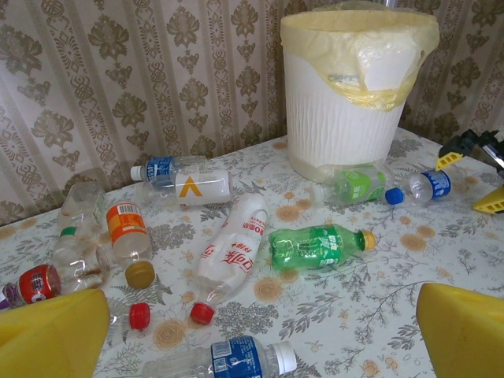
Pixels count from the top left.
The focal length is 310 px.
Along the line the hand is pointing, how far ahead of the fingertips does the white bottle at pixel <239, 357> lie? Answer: around 135 mm
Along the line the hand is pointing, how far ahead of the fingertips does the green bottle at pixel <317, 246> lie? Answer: around 294 mm
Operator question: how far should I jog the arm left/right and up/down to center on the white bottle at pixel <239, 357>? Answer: 18 mm to the left, 218 mm down
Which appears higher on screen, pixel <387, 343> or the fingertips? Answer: the fingertips
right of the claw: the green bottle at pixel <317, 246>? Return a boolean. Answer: true
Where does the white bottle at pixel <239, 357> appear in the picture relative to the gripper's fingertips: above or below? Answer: below
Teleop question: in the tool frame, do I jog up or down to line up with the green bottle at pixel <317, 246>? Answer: down
